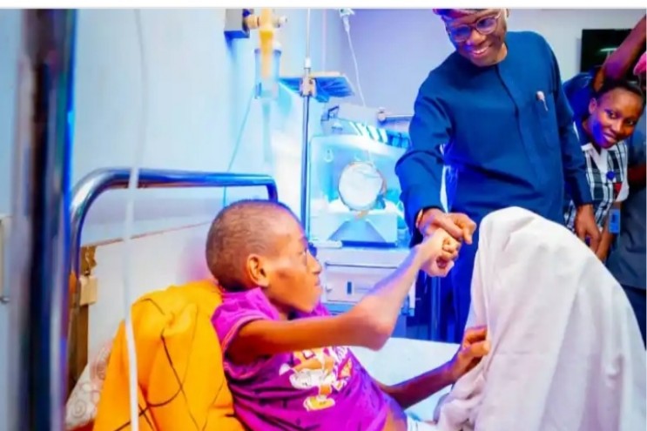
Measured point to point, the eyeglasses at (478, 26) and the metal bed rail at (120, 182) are 3 feet apart.
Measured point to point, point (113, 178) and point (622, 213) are 6 feet apart.
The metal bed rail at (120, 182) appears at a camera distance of 5 feet.
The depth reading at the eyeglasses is 7 feet.
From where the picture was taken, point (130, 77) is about 6 feet away.
